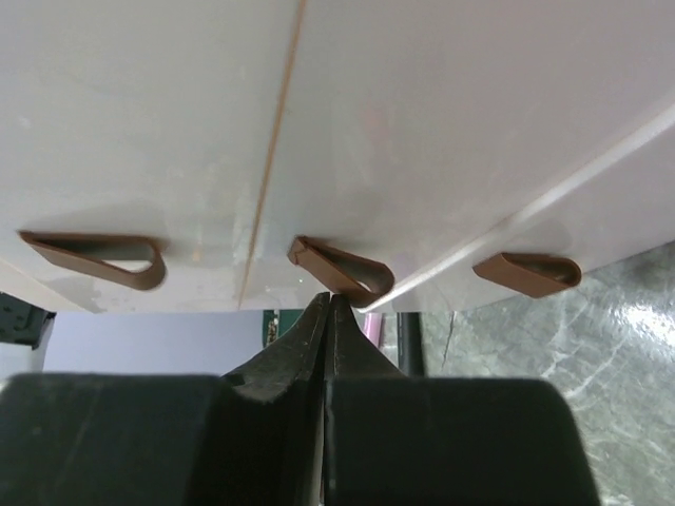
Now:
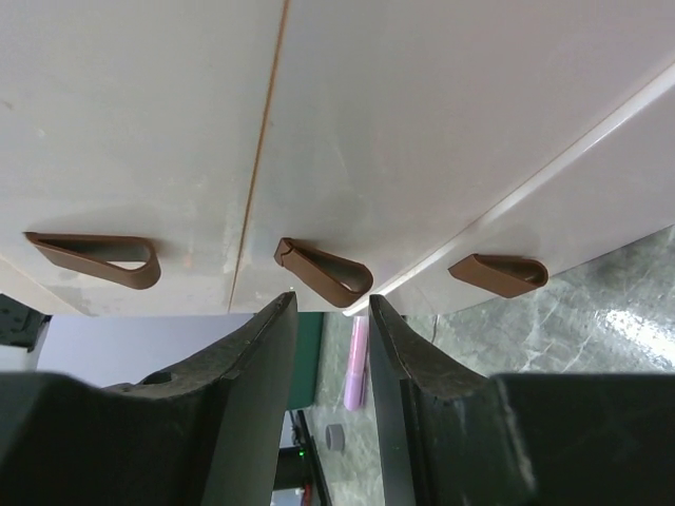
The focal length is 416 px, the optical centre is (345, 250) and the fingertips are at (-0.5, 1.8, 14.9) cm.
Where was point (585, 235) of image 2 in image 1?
[625, 233]
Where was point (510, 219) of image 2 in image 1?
[543, 217]
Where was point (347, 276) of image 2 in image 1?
[364, 275]
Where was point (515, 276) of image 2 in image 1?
[545, 275]
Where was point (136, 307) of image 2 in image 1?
[141, 303]
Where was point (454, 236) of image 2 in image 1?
[481, 234]
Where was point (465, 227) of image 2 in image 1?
[494, 225]
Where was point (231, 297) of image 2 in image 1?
[242, 293]
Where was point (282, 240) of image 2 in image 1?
[296, 239]
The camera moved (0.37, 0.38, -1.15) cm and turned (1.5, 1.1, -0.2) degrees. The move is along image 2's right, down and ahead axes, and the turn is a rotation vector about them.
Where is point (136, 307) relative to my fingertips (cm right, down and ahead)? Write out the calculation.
Same point in image 1: (141, 303)
Lens distortion: small
With the camera's turn undone = (141, 303) rotated by (-1.5, -1.1, 0.2) degrees = (130, 314)
Shift in y = 314 - 307 = 7 px, too small to triangulate
Depth ~ 21.4 cm
Right of the camera ~ -10.9 cm
Down from the camera ~ 2.9 cm
From the fingertips = (right, down, depth) - fingertips = (-10.9, 2.9, 21.4) - (-0.5, 1.8, 14.9) = (-10.4, 1.1, 6.5) cm
Is that point where the fingertips would close? no
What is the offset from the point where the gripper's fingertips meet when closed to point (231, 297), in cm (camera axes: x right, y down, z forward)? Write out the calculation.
Same point in image 1: (242, 293)
Lens distortion: small
With the camera's turn undone = (242, 293) rotated by (-1.5, -1.1, 0.2) degrees = (233, 304)
Shift in y = 304 - 297 = 7 px, too small to triangulate
Depth ~ 20.7 cm
Right of the camera = (x - centre x) * depth / focal length = (231 - 345) * 20.7 / 416 = -5.7 cm
Down from the camera = (y - centre y) * depth / focal length = (297 - 250) * 20.7 / 416 = 2.3 cm
From the fingertips = (right, down, depth) - fingertips = (-5.7, 2.3, 20.7) - (-0.5, 1.8, 14.9) = (-5.2, 0.5, 5.8) cm
Is that point where the fingertips would close? no
